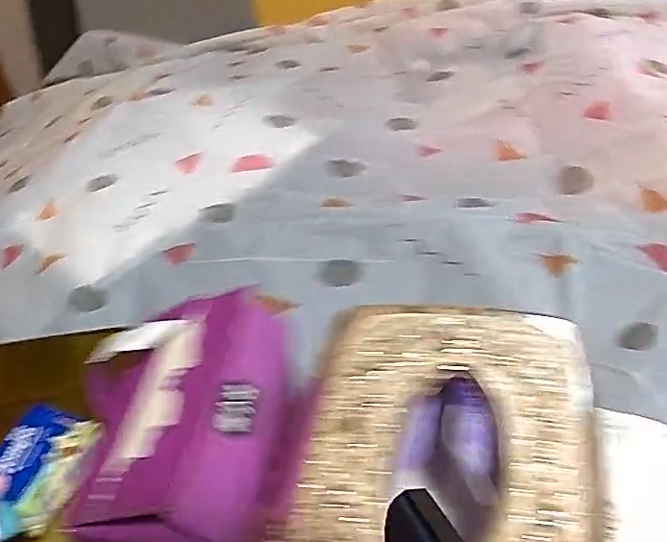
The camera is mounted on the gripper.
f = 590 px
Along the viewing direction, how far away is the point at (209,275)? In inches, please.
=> 17.9in.
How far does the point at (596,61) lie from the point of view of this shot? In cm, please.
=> 55.9cm.
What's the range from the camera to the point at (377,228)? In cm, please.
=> 47.4cm.
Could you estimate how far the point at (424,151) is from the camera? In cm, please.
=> 59.0cm.
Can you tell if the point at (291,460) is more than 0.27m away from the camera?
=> No.
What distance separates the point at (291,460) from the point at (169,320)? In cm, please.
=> 7.0cm.
